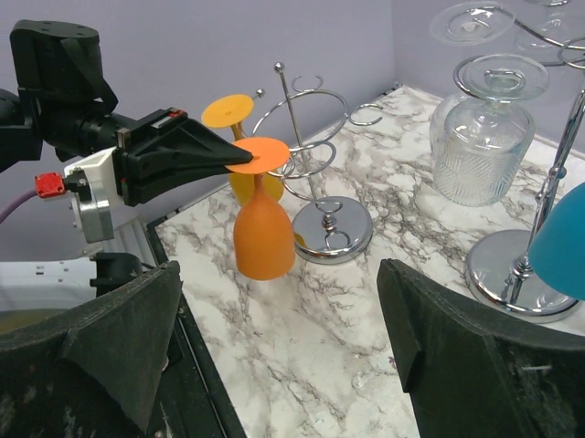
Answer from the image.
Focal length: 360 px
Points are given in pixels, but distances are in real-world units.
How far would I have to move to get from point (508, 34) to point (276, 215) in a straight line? 29 centimeters.
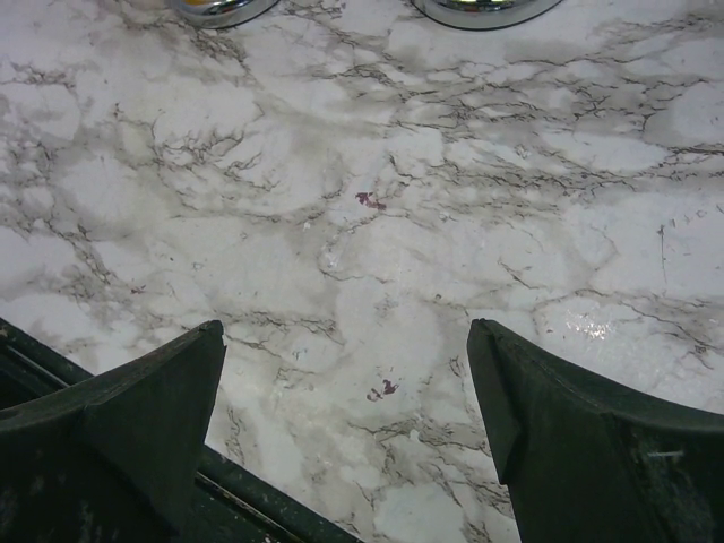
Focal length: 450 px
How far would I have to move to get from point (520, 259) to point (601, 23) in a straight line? 18 centimeters.
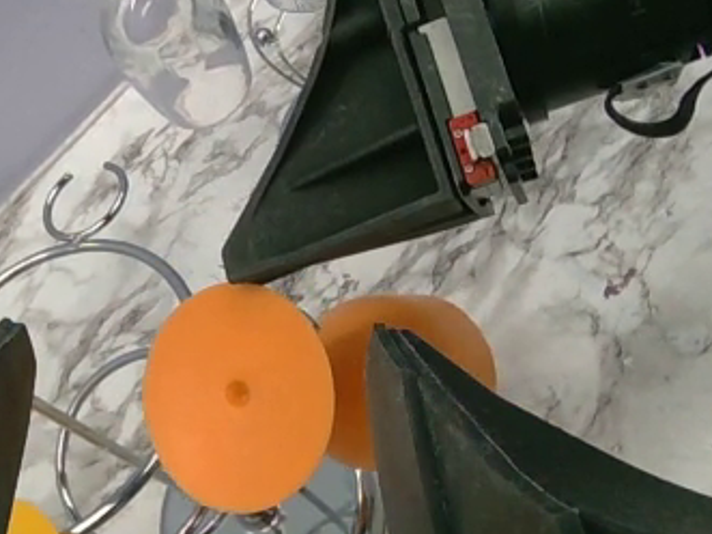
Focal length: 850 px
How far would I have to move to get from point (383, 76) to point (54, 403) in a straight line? 49 centimeters.
